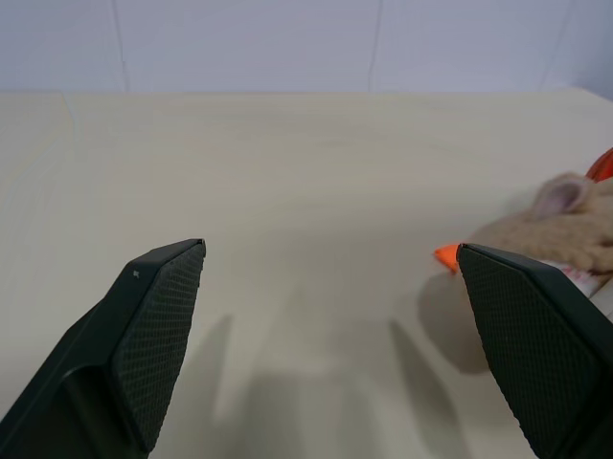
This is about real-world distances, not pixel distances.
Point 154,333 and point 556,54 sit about 0.794 m from each other.
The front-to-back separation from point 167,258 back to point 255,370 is 0.087 m.
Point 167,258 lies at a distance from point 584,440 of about 0.082 m.
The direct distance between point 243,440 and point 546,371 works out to 0.113 m.
